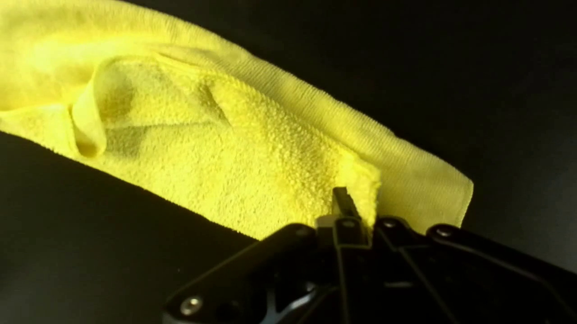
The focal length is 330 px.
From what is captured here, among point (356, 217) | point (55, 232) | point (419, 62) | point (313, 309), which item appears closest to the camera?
point (313, 309)

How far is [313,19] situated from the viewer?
0.19 m

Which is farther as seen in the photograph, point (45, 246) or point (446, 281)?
point (45, 246)

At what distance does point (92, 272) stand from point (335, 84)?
0.897ft

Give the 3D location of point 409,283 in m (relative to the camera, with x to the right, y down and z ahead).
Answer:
(0.035, 0.035, 0.097)

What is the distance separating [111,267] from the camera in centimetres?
29.2

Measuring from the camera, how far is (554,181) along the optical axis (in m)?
0.20

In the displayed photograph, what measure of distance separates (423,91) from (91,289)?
0.33 m

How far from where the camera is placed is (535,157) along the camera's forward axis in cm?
19.3

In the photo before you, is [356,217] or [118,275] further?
[118,275]

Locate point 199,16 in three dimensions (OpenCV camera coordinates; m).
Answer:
(-0.055, -0.090, 0.203)

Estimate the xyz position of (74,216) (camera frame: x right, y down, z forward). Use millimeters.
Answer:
(-181, 45, 277)

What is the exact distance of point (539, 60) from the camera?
0.559ft

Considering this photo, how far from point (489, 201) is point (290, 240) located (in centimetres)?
16.3

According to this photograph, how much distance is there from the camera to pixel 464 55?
6.99 inches

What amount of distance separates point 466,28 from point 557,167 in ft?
0.33

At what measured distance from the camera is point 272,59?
205 mm

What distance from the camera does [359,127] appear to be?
0.19 metres

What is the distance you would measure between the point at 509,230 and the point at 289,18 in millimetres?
196

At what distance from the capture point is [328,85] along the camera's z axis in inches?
7.99

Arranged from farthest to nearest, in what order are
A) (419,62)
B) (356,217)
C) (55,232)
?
(55,232) → (419,62) → (356,217)

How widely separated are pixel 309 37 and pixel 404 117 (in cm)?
7.5

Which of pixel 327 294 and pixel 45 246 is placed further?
pixel 45 246
